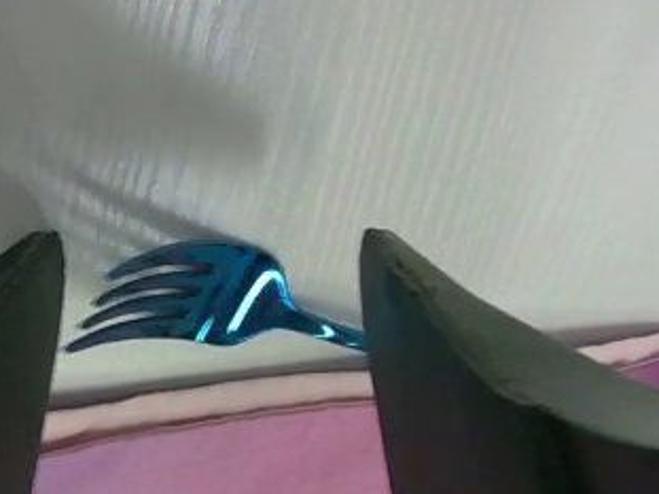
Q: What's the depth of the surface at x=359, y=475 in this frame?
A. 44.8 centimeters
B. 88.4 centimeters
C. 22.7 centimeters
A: C
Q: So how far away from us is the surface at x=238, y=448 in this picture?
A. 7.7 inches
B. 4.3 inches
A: A
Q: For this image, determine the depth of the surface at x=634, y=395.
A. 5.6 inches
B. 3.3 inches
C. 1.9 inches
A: B
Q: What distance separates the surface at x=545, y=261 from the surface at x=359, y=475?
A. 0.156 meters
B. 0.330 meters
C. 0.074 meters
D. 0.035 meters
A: C
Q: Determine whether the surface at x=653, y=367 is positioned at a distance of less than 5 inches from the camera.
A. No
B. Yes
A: A
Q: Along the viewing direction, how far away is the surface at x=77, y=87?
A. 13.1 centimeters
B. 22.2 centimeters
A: A
